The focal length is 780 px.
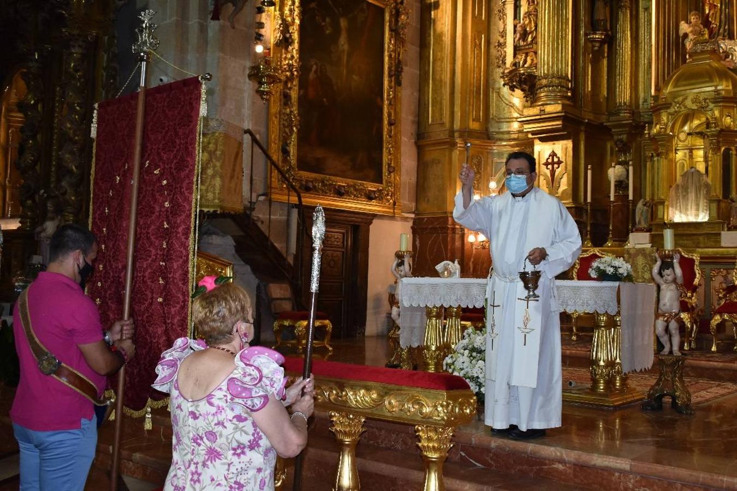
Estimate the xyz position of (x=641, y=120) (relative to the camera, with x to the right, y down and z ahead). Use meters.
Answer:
(4.63, -2.13, 13.28)

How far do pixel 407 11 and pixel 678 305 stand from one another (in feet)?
27.2

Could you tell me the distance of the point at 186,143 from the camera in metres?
4.90

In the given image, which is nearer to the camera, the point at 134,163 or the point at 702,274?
the point at 134,163

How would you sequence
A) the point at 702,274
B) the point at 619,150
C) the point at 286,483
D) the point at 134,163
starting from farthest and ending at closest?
1. the point at 619,150
2. the point at 702,274
3. the point at 286,483
4. the point at 134,163

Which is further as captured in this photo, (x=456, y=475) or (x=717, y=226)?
(x=717, y=226)

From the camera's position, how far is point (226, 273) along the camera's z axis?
7215mm

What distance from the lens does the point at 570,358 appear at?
365 inches

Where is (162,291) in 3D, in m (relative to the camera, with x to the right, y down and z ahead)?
(-1.32, 0.29, 5.02)

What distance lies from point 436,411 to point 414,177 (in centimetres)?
1064

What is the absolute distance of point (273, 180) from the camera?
11.7 meters

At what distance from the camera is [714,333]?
9609 millimetres

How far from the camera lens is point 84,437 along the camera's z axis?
3.57 meters

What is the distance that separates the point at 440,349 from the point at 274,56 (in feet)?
20.5

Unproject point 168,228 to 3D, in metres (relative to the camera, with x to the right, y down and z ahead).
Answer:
(-1.28, -0.11, 4.99)

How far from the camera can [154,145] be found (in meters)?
5.07

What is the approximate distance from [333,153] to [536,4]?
445 centimetres

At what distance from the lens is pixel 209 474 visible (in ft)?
8.70

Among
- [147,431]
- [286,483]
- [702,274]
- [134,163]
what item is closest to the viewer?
[134,163]

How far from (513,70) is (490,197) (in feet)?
29.1

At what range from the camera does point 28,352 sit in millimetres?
3541

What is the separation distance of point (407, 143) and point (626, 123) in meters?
3.88
